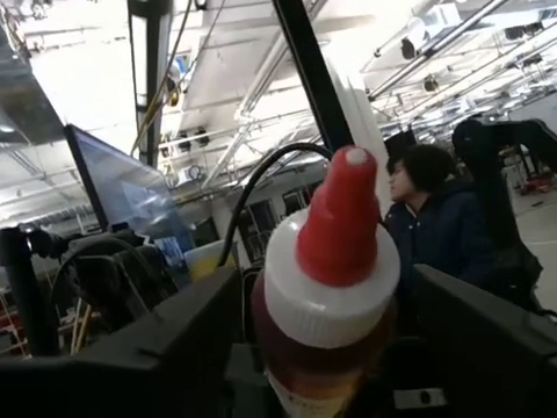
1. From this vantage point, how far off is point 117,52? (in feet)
Approx. 9.4ft
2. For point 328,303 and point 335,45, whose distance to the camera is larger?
Point 335,45
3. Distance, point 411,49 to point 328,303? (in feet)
Approx. 15.6ft
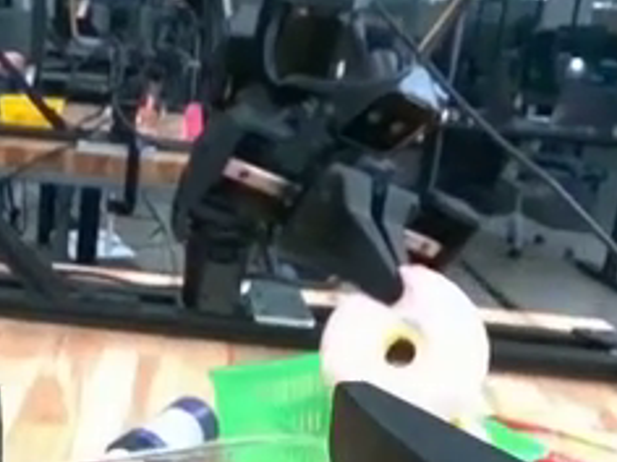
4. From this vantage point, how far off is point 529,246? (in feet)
Approx. 16.3ft
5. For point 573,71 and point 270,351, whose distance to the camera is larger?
Point 573,71
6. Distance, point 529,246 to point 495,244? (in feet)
Approx. 0.7ft
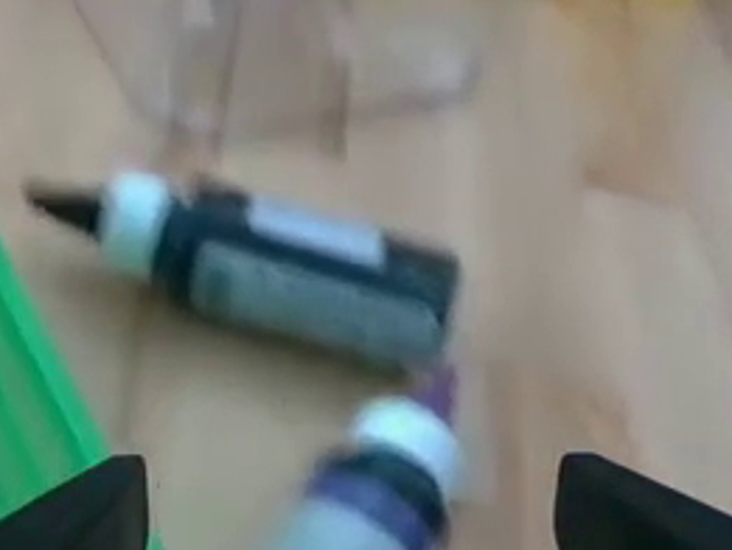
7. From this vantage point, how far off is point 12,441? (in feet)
Approx. 0.6ft
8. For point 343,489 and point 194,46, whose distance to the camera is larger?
Point 194,46
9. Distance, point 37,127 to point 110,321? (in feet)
Approx. 0.3ft
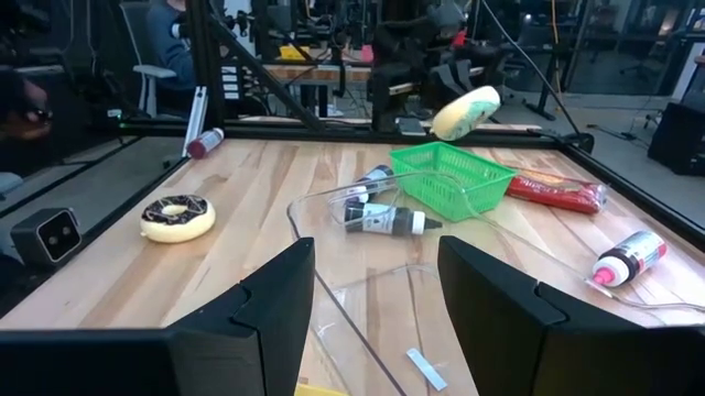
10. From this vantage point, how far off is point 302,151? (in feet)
Approx. 2.3ft
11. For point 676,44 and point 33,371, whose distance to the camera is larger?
Point 676,44
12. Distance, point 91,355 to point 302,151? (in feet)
Approx. 2.2ft
